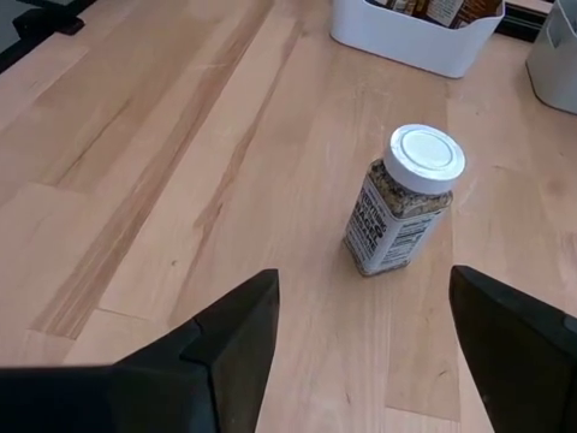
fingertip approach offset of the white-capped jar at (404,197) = 12 centimeters
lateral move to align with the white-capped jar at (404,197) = 4 centimeters right
